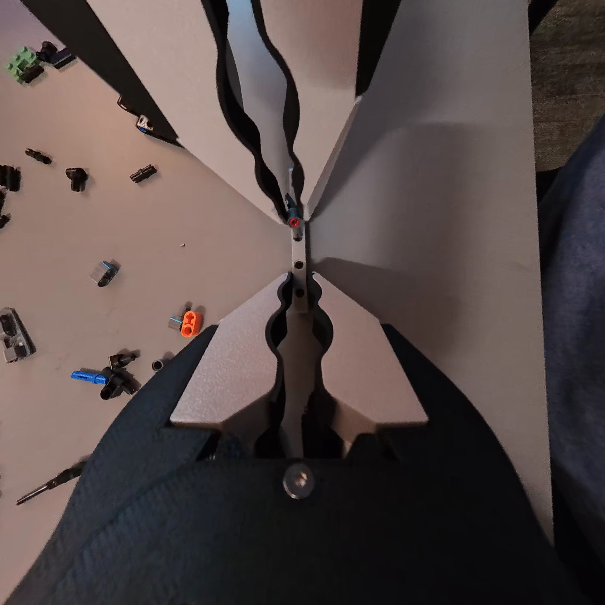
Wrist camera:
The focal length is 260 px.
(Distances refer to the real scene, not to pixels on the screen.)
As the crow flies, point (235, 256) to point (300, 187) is 0.067 m.
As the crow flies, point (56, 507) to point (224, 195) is 0.220 m.
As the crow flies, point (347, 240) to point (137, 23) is 0.118 m.
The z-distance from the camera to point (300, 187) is 0.111 m.
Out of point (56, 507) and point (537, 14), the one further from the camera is point (537, 14).
